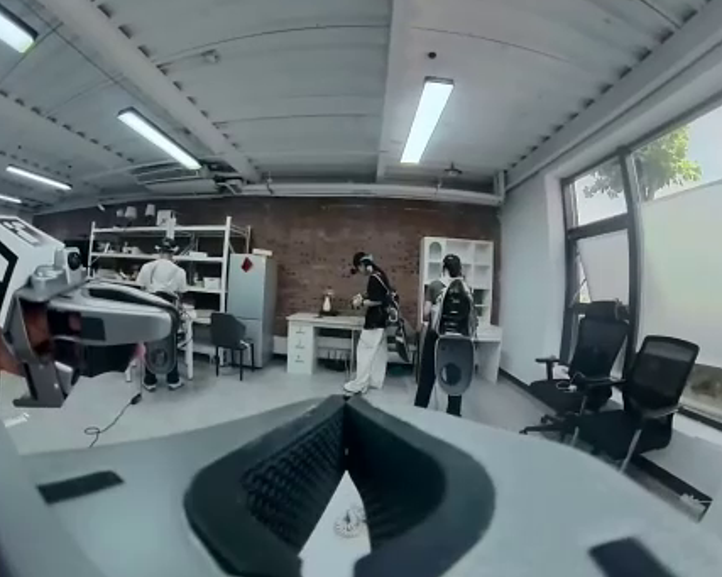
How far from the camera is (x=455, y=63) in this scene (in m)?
1.469

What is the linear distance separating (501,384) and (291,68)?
409.0 centimetres

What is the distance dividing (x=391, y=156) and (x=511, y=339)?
2961 millimetres

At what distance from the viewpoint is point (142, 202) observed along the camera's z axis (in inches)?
149.60

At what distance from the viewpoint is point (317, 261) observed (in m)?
3.788

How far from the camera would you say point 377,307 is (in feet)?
9.020

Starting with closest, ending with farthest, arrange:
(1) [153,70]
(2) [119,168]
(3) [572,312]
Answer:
(1) [153,70] → (3) [572,312] → (2) [119,168]

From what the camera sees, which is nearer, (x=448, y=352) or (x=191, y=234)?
(x=448, y=352)

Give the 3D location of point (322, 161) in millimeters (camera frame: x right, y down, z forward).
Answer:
(-541, -1797, 3338)

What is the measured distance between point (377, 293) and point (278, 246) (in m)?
1.940

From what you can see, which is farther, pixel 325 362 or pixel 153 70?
pixel 325 362

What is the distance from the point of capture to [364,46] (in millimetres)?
1380

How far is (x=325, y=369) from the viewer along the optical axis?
3478 mm

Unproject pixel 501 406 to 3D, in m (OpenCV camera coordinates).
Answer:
(1.494, 1.266, 2.430)

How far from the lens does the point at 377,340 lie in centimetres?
275.8

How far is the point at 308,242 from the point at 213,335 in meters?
1.901

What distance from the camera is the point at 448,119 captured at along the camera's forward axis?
2210 millimetres

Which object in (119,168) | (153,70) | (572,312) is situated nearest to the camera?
(153,70)

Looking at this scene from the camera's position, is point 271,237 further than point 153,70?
Yes

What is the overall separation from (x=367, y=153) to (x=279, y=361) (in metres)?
3.157

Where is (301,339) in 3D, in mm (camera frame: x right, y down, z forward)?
(-769, 669, 3261)

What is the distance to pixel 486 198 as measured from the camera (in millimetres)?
3348

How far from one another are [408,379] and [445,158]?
296.8 cm
